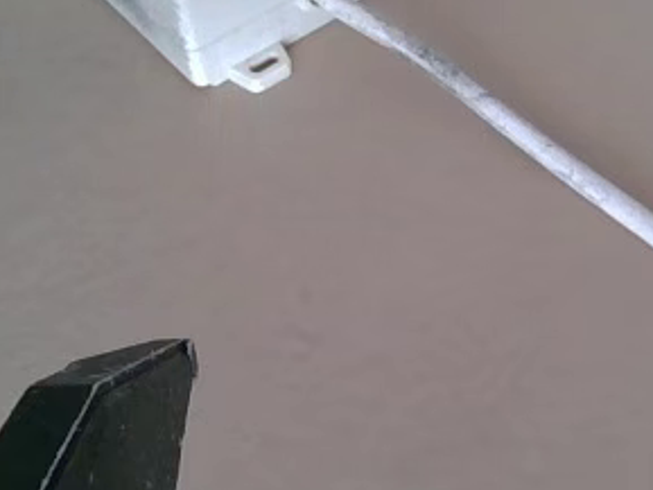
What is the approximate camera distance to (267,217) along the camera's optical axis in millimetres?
241

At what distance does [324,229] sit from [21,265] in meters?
0.078

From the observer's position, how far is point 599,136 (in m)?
0.251

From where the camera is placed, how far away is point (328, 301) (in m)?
0.225

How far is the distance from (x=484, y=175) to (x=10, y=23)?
0.513 feet

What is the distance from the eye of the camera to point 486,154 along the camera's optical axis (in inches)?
9.83

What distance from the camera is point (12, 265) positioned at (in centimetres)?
23.5

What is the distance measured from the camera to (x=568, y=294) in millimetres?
222

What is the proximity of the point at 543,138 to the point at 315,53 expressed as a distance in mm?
81

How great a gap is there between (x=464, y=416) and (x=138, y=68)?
146 mm

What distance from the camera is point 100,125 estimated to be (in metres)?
0.263

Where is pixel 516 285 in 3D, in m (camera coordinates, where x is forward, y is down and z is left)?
(0.225, 0.010, -0.049)

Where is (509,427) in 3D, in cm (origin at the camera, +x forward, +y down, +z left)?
(20.3, 4.3, -4.3)

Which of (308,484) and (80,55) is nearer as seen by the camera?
(308,484)

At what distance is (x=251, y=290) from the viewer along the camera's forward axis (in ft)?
0.748

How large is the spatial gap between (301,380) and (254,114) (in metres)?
0.087

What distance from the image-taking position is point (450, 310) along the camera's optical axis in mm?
222

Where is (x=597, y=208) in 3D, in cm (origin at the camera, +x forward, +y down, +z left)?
(23.7, -1.0, -7.4)

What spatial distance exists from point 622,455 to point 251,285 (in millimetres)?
99
